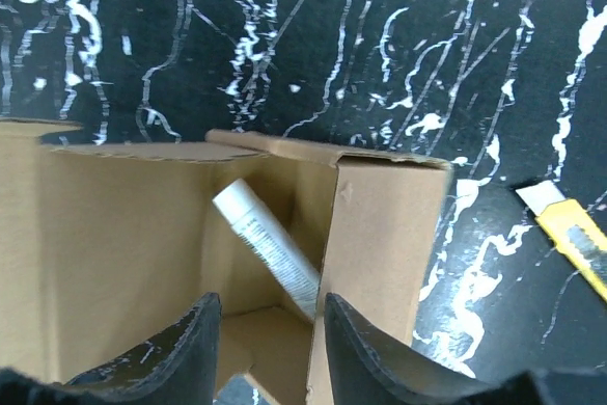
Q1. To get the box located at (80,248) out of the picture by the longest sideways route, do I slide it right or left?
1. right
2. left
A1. 1

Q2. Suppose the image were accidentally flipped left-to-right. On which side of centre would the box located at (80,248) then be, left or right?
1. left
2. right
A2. 2

